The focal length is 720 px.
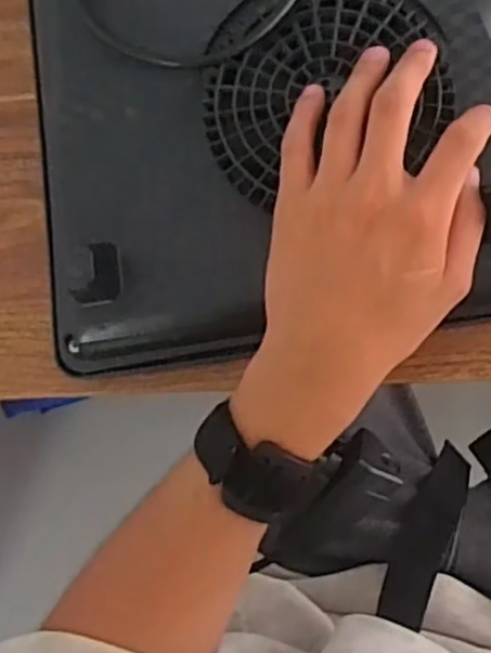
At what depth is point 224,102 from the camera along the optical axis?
14.17 inches

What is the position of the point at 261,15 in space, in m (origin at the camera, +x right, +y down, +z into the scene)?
(0.009, -0.159, 0.360)

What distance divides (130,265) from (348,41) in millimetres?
158

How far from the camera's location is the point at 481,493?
55.6 centimetres

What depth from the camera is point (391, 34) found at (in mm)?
344

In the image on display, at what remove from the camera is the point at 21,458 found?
1.238 meters

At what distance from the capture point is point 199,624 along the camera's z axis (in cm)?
35.9

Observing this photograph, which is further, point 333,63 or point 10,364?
point 10,364

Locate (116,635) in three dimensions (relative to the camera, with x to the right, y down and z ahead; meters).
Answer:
(-0.055, 0.137, 0.339)

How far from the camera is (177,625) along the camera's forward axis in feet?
1.143

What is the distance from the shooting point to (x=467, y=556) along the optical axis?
512mm

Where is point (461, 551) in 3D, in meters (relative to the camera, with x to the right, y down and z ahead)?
(0.158, 0.163, 0.511)

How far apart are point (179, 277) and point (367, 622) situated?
0.202 m

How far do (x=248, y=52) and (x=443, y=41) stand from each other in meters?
0.098

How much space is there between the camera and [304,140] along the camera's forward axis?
33.0 cm

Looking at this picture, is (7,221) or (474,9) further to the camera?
(7,221)

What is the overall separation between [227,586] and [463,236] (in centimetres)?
20.6

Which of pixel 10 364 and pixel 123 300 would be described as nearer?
pixel 123 300

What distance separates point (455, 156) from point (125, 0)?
0.187 m

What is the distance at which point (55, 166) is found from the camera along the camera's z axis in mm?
392

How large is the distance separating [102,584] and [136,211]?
18.1 cm
